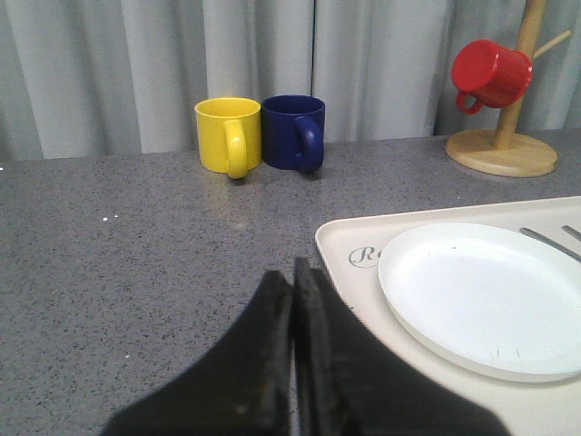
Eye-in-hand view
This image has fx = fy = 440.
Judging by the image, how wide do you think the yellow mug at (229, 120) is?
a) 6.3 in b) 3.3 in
b) 3.3 in

